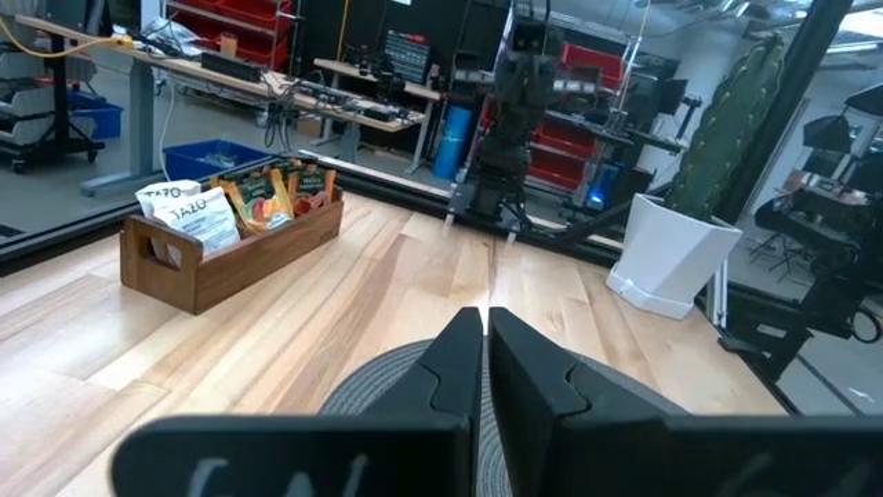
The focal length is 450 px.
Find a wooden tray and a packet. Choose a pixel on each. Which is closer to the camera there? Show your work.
Wooden tray: pixel (195, 285), depth ≈ 35.7 cm
Packet: pixel (200, 216), depth ≈ 39.3 cm
Compare the depths: 35.7 < 39.3
Closer: wooden tray
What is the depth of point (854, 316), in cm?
73.3
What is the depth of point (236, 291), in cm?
41.0
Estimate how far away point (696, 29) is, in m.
4.130
